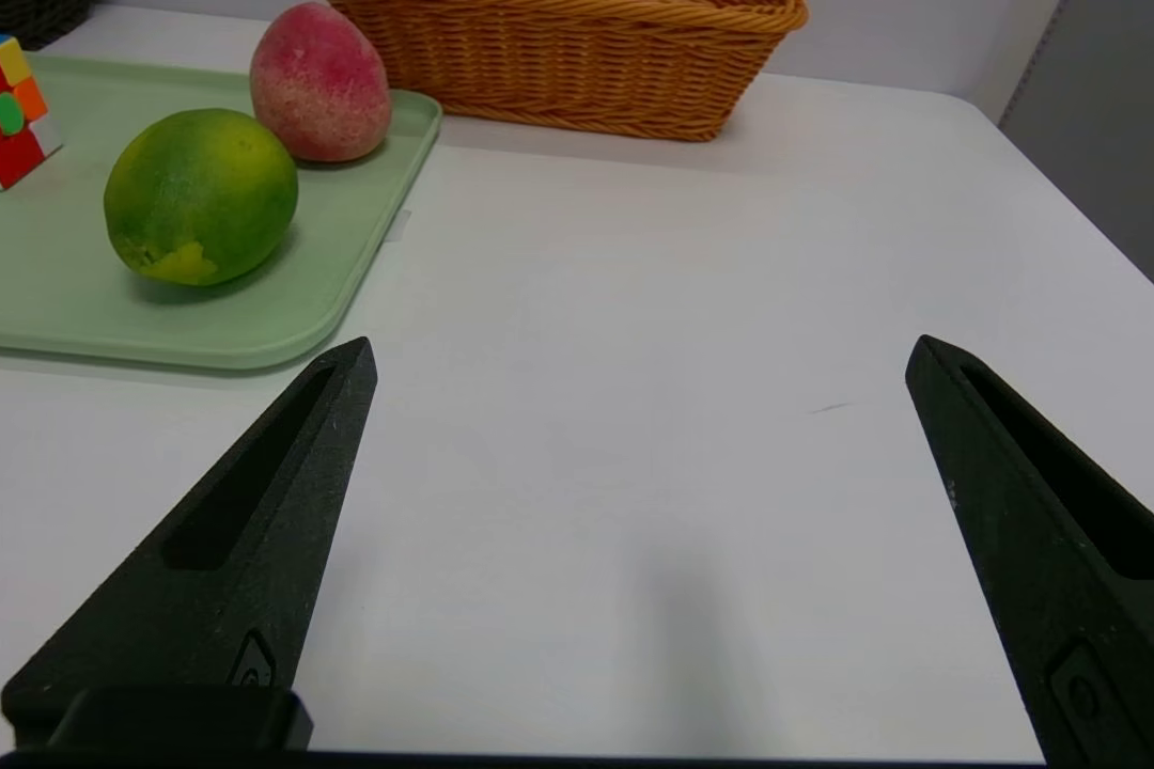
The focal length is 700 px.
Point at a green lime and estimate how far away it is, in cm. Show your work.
Location: (201, 193)
Endpoints: (200, 109), (200, 284)
Size in pixels = 284 − 109 = 175 px
Physical size ≈ 6.8 cm
Distance = focal length × physical size / size in pixels = 700 × 6.8 / 175 = 27.2 cm
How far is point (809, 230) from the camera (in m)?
0.38
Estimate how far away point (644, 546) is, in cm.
21.8
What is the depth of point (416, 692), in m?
0.18
